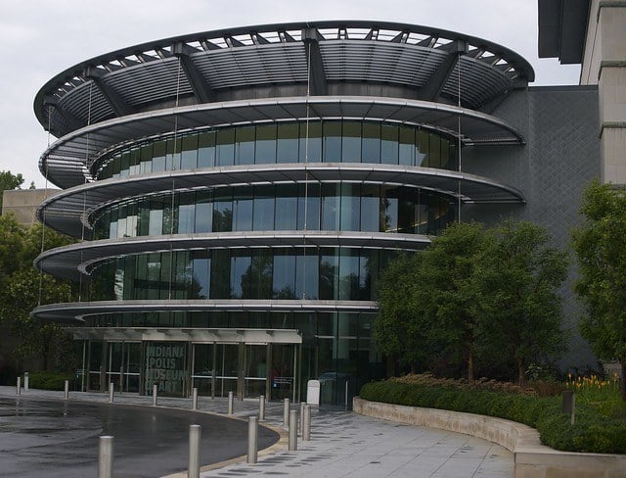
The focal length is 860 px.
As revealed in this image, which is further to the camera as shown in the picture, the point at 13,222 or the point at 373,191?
the point at 13,222

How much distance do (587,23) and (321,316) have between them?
25.2m

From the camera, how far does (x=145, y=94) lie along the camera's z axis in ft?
148

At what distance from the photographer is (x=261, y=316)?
41406 millimetres

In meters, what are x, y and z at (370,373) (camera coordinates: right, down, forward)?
(2.67, 6.27, 39.97)

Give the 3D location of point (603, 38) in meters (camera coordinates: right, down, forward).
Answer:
(13.56, -9.35, 40.09)

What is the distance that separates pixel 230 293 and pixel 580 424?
2814 cm

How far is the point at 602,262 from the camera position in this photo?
69.6 ft

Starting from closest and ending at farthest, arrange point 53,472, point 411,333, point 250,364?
point 53,472, point 411,333, point 250,364

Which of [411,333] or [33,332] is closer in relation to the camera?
[411,333]

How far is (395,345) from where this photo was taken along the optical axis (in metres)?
35.5

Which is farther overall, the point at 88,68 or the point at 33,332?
the point at 33,332

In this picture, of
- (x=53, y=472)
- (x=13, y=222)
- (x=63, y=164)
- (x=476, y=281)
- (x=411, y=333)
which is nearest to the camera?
(x=53, y=472)

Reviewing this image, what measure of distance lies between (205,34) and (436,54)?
35.0 ft

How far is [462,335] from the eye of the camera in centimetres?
3152

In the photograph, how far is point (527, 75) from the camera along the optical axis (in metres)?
42.9

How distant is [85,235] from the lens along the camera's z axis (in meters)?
57.5

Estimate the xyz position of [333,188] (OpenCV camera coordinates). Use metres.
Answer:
(0.97, -2.42, 41.28)

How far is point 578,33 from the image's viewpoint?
53656 millimetres

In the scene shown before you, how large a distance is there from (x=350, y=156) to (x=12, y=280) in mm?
28799

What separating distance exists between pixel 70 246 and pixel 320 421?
2177cm

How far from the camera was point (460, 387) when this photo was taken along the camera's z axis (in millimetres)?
29703

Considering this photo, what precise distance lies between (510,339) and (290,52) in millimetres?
18232
